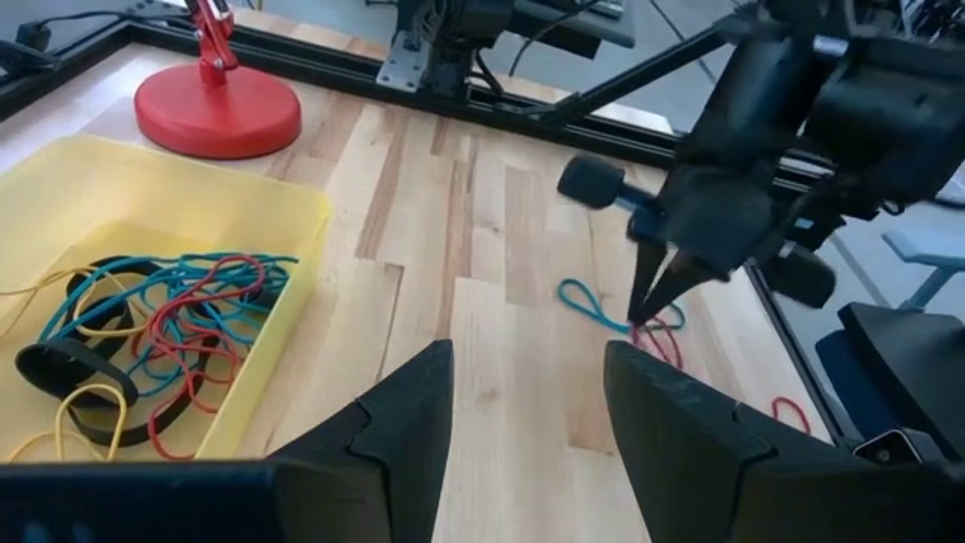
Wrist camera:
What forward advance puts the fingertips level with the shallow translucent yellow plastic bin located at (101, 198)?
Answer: 26.0 cm
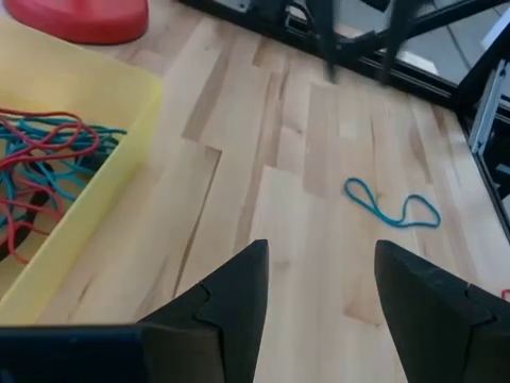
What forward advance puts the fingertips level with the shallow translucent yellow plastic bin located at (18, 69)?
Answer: 21.4 cm
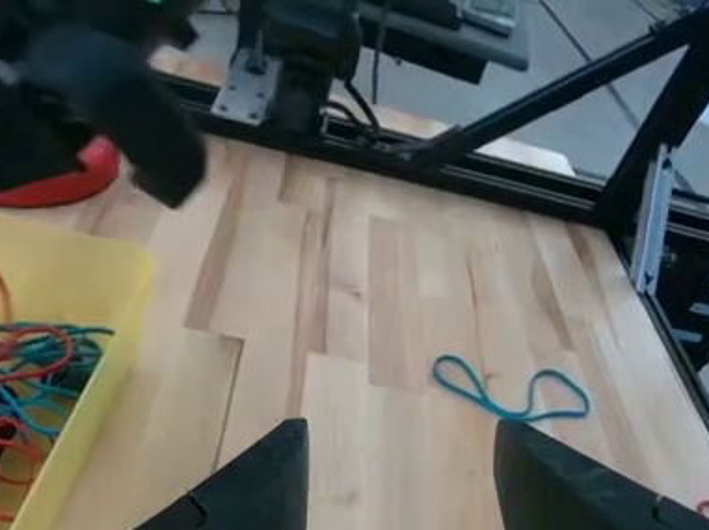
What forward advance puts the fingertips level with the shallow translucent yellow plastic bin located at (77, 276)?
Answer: 26.4 cm
